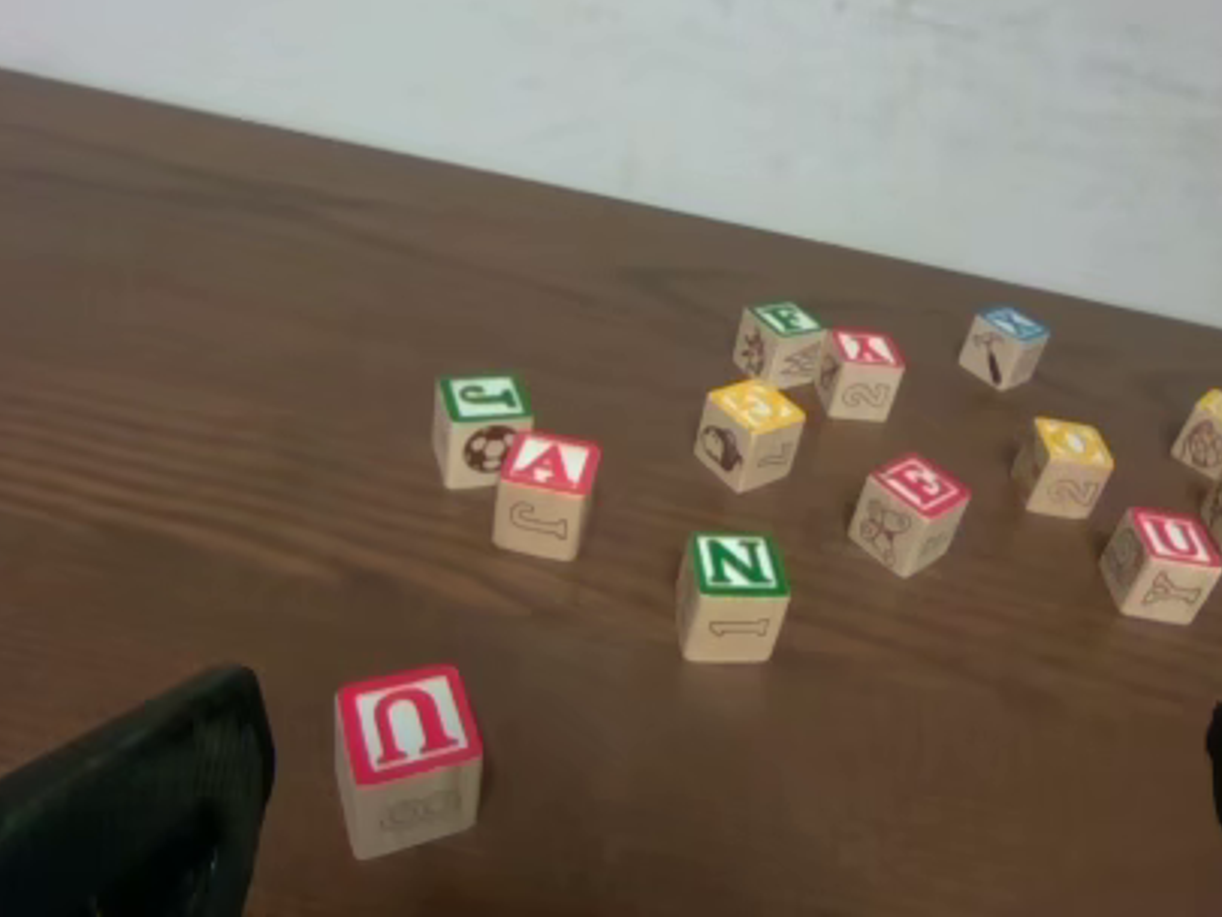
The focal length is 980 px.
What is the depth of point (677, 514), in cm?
37.3
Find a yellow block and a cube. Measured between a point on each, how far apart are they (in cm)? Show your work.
Yellow block: pixel (755, 402), depth ~ 39.3 cm
Cube: pixel (405, 725), depth ~ 23.9 cm
Offset in the image plane ~ 11.6 cm
Depth offset = 39.3 - 23.9 = 15.4 cm
Straight-line distance = sqrt(offset in the image plane**2 + depth offset**2) = sqrt(11.6**2 + 15.4**2) = 19.3 cm
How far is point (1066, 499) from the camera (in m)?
0.418
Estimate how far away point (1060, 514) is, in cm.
42.2
